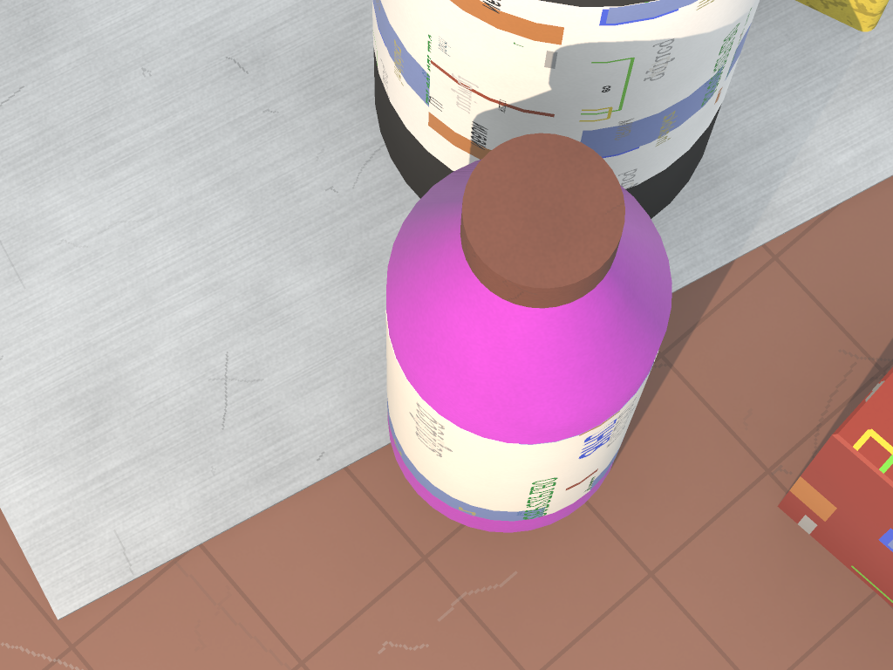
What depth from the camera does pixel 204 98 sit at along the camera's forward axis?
0.619 meters

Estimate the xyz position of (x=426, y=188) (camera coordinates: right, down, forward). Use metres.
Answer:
(-0.005, -0.037, 0.601)

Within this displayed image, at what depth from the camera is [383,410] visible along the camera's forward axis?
598 millimetres

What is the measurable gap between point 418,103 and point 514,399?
0.102 metres

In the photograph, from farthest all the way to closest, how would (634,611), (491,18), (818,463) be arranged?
(634,611) → (818,463) → (491,18)

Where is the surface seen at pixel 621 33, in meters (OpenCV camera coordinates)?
(0.034, -0.059, 0.474)

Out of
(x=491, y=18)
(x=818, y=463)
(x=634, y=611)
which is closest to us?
(x=491, y=18)

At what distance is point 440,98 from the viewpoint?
0.535 metres

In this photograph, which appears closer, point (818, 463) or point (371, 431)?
point (818, 463)

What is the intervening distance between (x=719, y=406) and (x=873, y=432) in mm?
85

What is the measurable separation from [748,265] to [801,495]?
0.069 metres

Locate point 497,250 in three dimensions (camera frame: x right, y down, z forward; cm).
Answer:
(0.9, -1.5, 44.1)

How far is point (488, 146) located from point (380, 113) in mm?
65

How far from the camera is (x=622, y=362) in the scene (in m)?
0.479

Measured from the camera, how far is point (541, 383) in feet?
1.551

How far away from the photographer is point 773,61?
0.625m

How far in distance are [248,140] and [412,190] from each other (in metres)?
0.044

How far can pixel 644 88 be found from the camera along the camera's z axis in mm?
507

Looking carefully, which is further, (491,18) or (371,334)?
(371,334)

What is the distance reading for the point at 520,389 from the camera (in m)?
0.474

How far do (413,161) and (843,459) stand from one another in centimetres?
13.5

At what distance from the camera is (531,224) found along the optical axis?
44.2cm

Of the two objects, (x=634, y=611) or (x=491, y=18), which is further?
(x=634, y=611)
